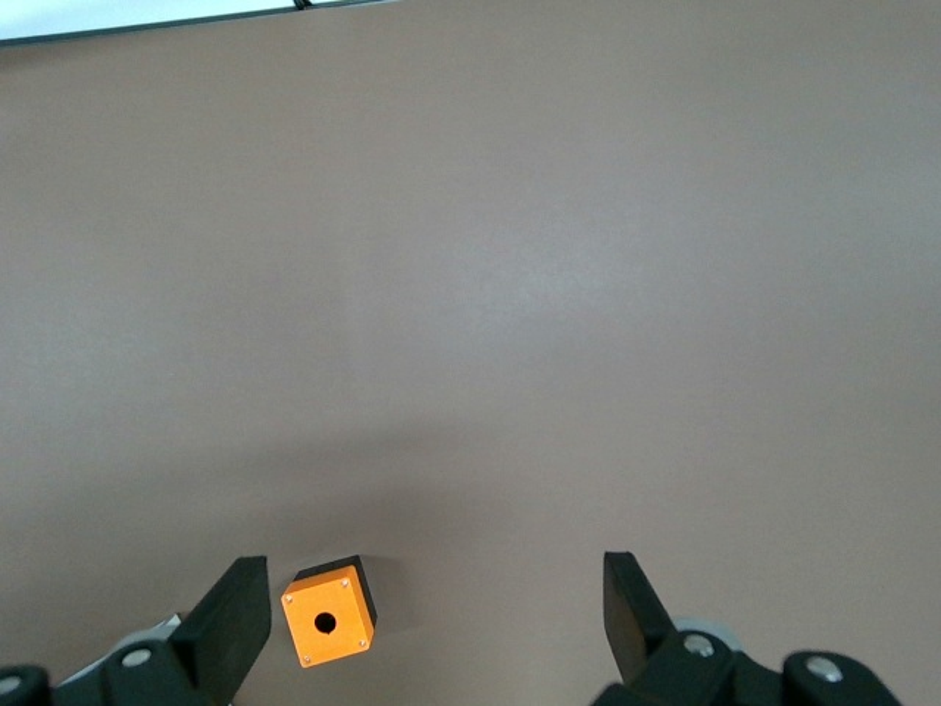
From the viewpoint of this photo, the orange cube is 574 millimetres away.
